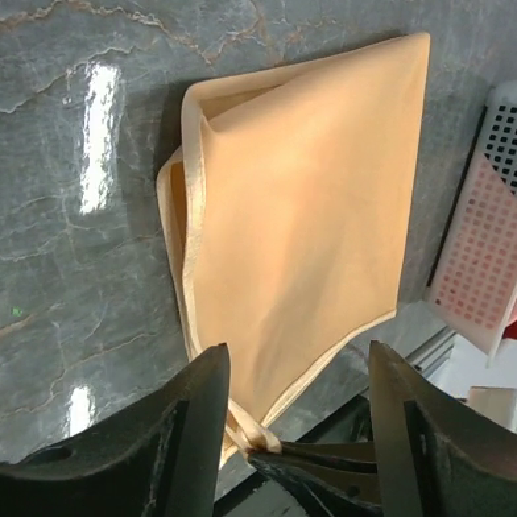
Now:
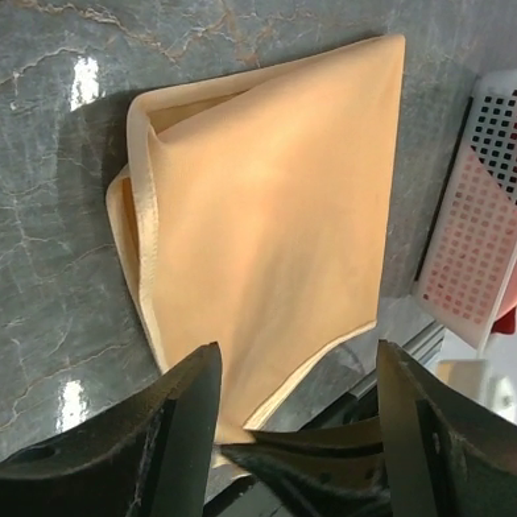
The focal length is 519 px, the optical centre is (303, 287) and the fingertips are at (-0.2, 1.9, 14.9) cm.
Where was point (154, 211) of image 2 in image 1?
[202, 194]
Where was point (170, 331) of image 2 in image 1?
[206, 314]
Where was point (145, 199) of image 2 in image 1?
[196, 183]
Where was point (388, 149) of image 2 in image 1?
[411, 144]
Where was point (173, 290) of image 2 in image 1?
[212, 273]
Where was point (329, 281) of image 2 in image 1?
[353, 271]
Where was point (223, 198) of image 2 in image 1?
[262, 185]
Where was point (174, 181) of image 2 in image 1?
[220, 167]
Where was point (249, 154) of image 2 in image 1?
[286, 144]
